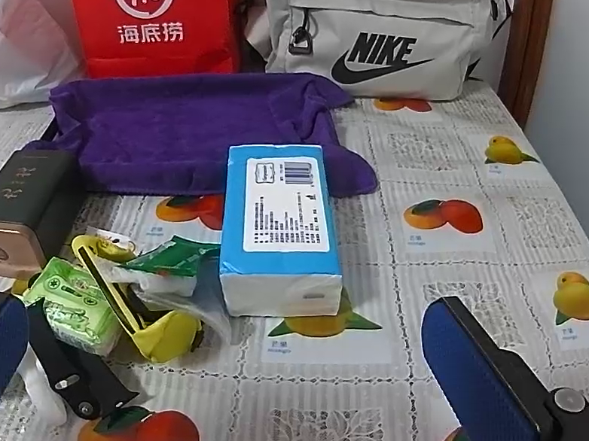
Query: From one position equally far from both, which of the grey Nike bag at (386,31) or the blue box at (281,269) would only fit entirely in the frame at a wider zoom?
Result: the grey Nike bag
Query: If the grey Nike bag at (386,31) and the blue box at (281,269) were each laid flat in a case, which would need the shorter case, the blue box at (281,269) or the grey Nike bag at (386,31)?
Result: the blue box
